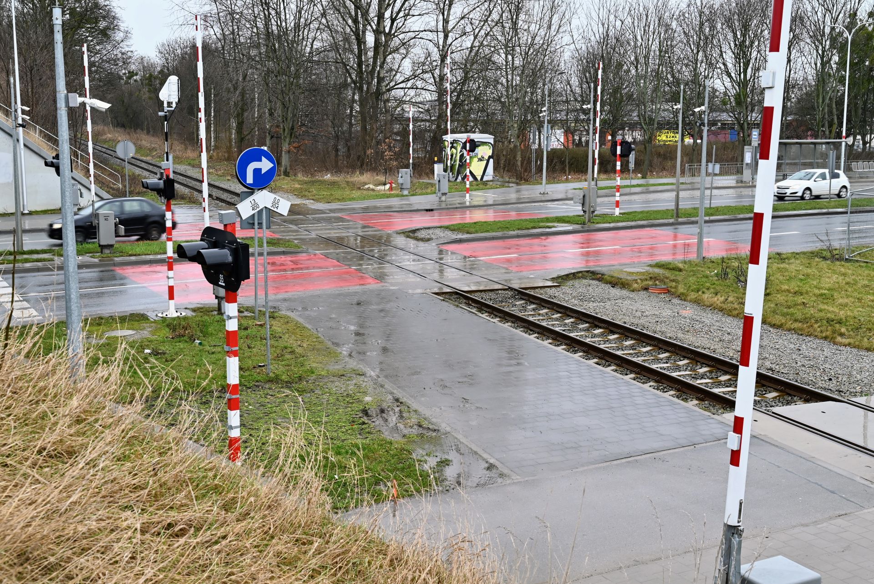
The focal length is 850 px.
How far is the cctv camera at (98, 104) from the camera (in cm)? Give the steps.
Edge pixels: (82, 97), (109, 107)
True size ~ 40.5 cm
Apparent size = sqrt((109 - 82)**2 + (107 - 97)**2) = 29 px
Distance from the camera = focal length * true size / apparent size = 850 * 40.5 / 29 = 1187.1 cm
